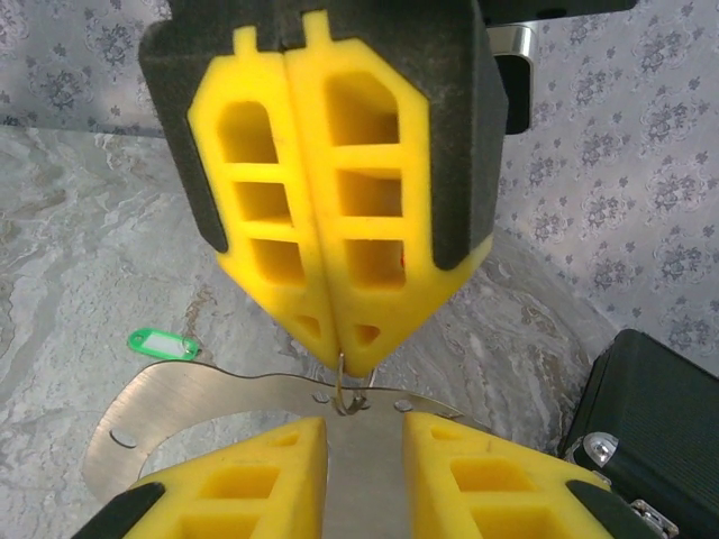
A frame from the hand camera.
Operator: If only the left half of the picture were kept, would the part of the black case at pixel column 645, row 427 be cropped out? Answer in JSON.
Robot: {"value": "yes"}
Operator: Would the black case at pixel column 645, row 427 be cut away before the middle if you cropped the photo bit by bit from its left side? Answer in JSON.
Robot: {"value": "no"}
